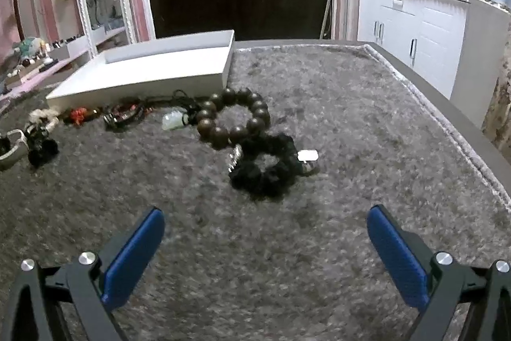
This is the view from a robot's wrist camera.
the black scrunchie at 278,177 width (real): 5.3 centimeters
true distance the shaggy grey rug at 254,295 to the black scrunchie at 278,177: 8.7 centimeters
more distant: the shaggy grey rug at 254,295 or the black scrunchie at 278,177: the black scrunchie
